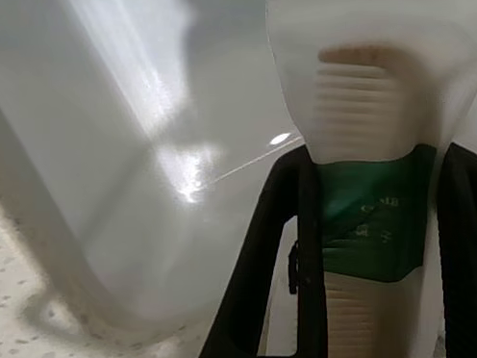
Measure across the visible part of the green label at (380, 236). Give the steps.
True size ≈ 2.4 cm
Edge pixels: (377, 162), (382, 281)
Apparent size = sqrt((382 - 377)^2 + (281 - 162)^2) = 119 px
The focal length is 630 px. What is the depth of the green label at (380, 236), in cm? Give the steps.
Depth = focal length * true size / apparent size = 630 * 2.4 / 119 = 12.7 cm
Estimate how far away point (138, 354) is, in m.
0.217
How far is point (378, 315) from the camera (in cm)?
12.8
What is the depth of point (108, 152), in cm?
27.2
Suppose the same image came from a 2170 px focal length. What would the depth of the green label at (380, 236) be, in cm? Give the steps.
Depth = focal length * true size / apparent size = 2170 * 2.4 / 119 = 43.8 cm
